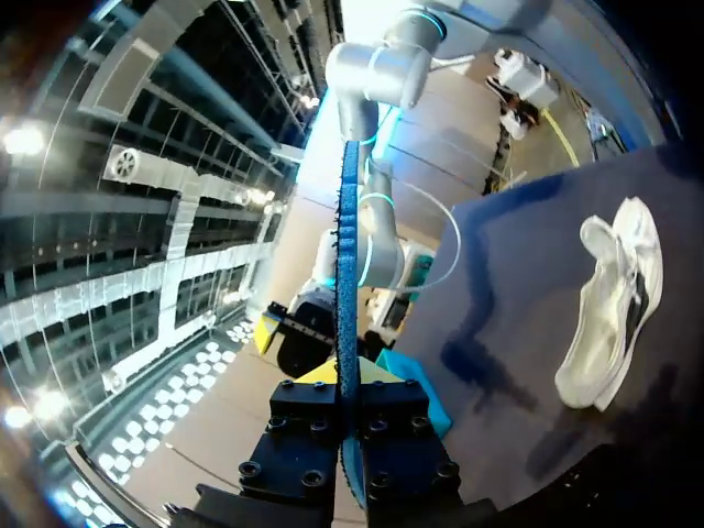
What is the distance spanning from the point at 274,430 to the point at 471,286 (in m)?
0.705

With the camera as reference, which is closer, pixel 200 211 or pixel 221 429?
pixel 221 429

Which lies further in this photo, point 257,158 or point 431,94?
point 257,158

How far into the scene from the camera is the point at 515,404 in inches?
11.38

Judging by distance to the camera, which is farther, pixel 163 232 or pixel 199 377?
pixel 199 377

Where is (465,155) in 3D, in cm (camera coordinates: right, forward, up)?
(119.2, 196.6, 116.9)

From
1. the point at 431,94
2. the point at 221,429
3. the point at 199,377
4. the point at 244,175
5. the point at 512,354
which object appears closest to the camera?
the point at 512,354

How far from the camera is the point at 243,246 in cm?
618.0

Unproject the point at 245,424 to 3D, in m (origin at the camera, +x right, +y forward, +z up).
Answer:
(-0.914, 1.571, -1.362)

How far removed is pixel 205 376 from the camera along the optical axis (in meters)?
4.497

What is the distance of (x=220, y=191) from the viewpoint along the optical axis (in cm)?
449.7

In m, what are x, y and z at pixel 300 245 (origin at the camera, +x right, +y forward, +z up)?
(-0.524, 2.458, 0.255)

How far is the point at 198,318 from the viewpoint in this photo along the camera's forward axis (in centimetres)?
534.0

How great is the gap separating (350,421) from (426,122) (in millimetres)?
2504

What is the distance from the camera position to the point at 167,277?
147.43 inches

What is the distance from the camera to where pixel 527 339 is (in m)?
0.341

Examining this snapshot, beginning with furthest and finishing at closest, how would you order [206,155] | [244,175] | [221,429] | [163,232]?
[244,175] > [206,155] > [163,232] > [221,429]

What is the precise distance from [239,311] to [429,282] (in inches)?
296.82

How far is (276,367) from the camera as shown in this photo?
2448 millimetres

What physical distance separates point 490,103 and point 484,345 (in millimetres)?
2837

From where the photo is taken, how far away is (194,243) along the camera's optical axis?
465.3cm

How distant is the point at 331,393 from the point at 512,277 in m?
0.558

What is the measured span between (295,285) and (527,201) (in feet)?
7.922
